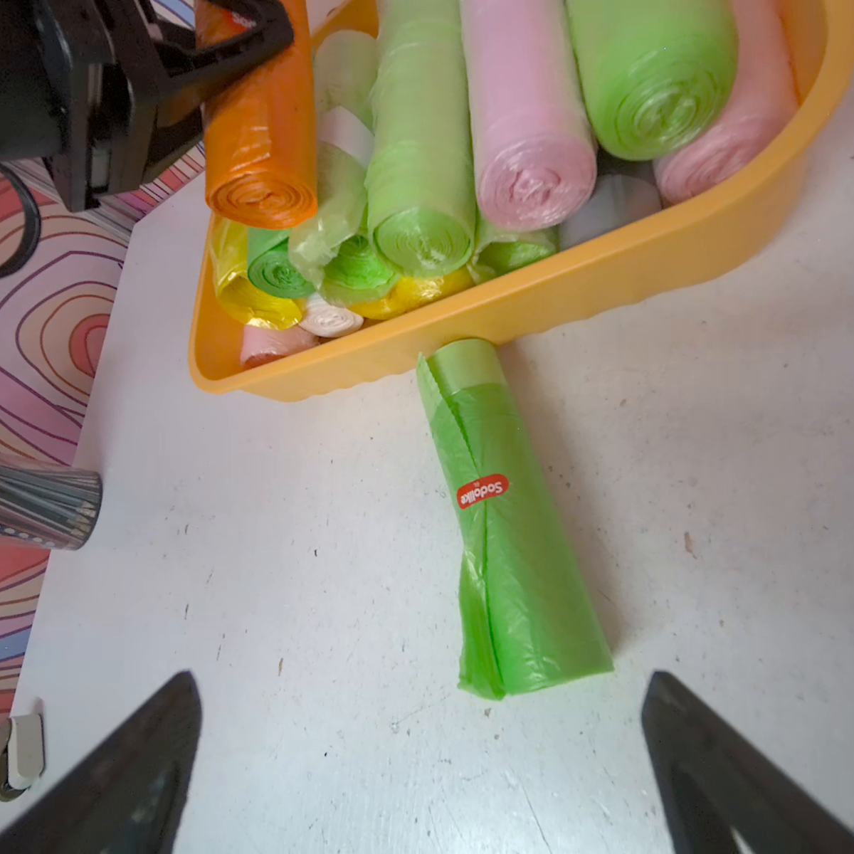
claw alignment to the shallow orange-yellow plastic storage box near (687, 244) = 9.1 cm to the right, then 6.7 cm up
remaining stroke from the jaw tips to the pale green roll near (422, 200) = 15.8 cm
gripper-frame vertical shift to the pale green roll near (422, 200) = 7.7 cm up
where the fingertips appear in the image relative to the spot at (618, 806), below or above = above
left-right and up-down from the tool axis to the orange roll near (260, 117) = 6.7 cm to the left, then 10.6 cm up
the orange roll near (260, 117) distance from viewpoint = 19.6 cm
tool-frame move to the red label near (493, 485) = 3.0 cm to the right, then 2.6 cm down, then 11.3 cm forward
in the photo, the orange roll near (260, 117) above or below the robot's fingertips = above
